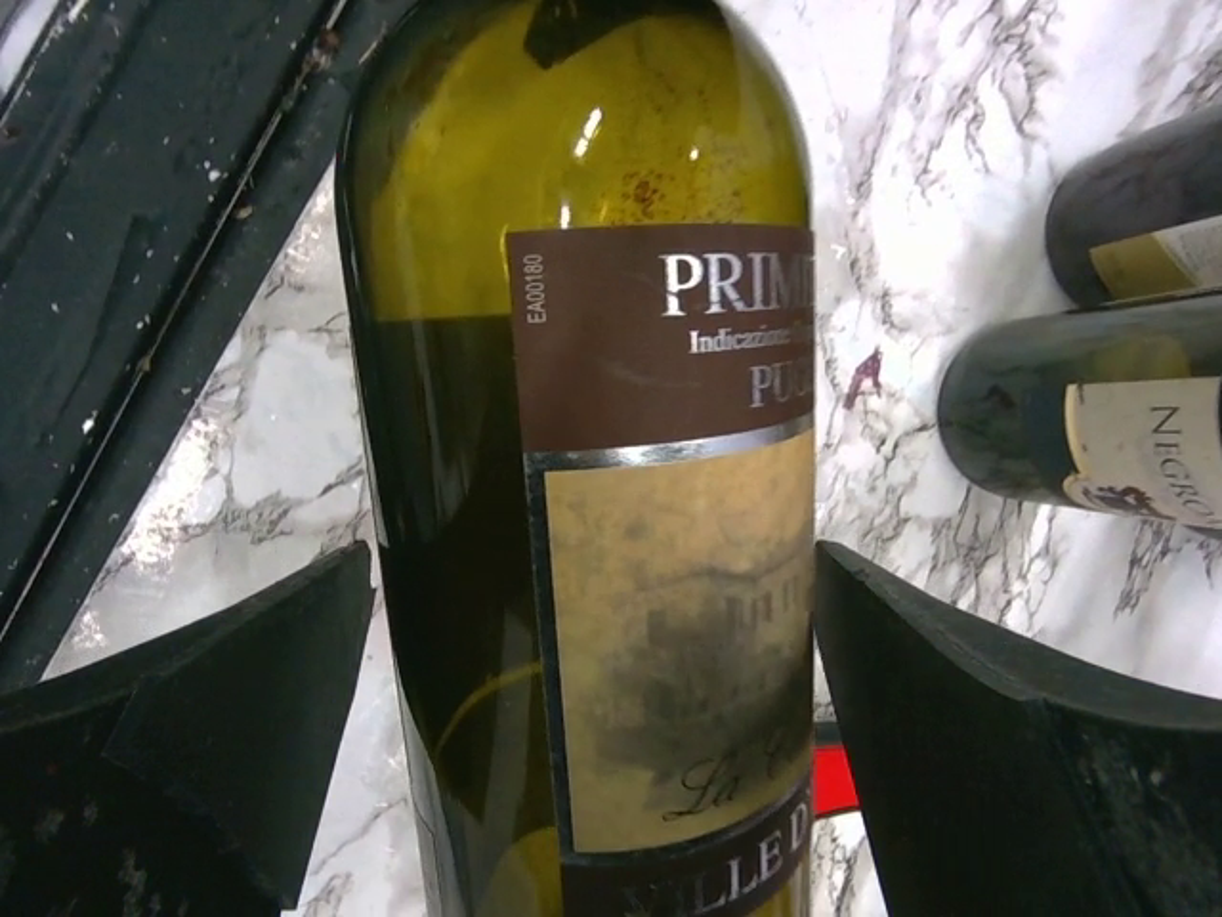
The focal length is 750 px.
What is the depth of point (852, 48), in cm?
29.0
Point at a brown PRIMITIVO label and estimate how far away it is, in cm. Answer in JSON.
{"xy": [655, 333], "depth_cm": 9.1}
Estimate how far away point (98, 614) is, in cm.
23.5
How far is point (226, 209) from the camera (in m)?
0.24
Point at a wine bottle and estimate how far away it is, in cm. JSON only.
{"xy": [1079, 409], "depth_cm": 23.7}
